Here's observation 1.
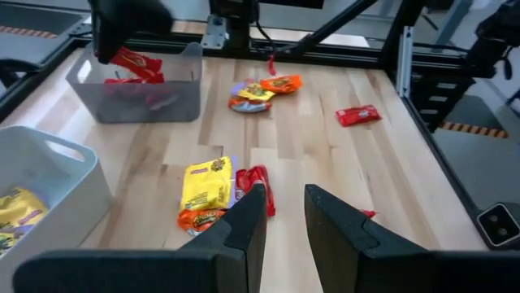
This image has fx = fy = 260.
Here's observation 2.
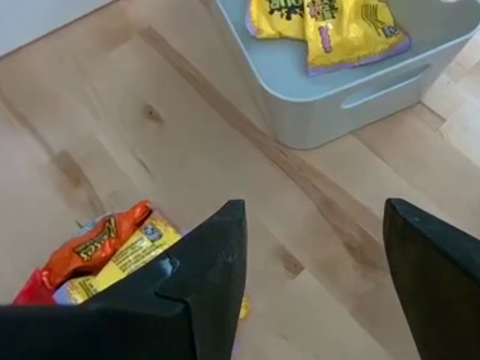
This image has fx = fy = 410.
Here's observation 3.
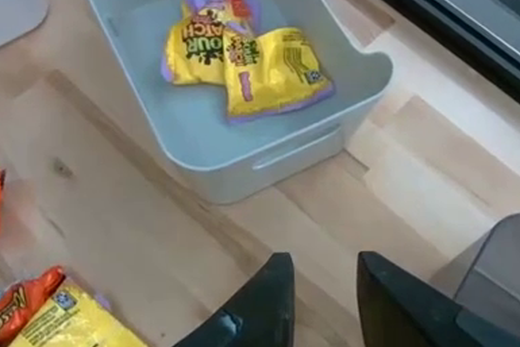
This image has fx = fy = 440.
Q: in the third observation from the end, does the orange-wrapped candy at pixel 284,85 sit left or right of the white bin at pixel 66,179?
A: right
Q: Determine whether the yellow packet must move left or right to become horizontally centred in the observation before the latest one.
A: left
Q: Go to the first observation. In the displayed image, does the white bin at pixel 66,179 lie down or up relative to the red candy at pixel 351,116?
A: down
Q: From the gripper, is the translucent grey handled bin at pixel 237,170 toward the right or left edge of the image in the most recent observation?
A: left
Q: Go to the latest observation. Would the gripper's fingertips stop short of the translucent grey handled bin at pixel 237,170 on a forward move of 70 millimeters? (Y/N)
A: Y
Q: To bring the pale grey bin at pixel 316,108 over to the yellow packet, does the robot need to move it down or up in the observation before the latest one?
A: up
